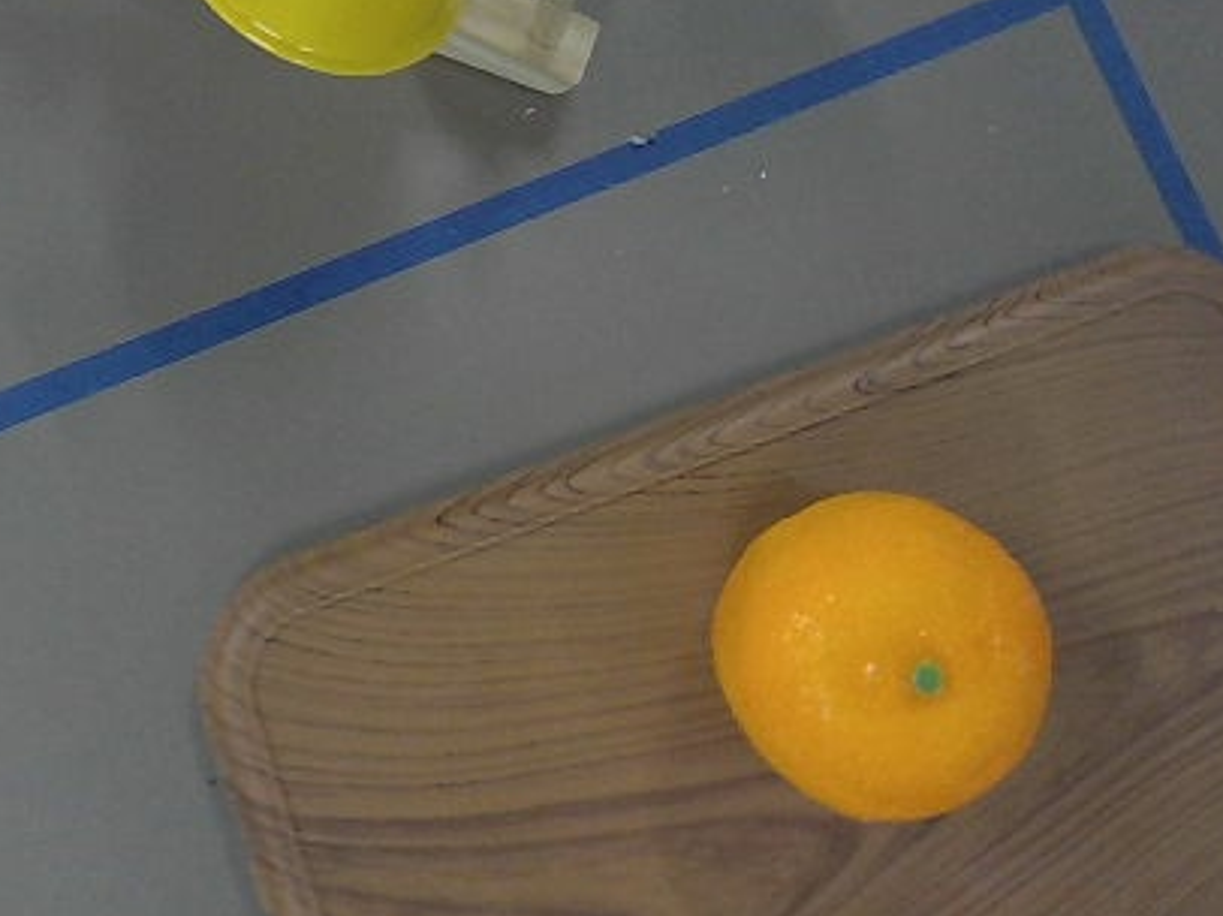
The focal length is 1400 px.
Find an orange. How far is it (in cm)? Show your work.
Position in the image: (884, 655)
Edges: (756, 751), (1013, 558)
Span in pixels = √((1013 - 756)² + (751 - 558)²) = 321 px
Physical span ≈ 7.3 cm
Depth = focal length × physical span / span in pixels = 1400 × 7.3 / 321 = 31.8 cm
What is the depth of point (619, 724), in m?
0.351
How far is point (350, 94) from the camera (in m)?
0.388
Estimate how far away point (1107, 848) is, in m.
0.355
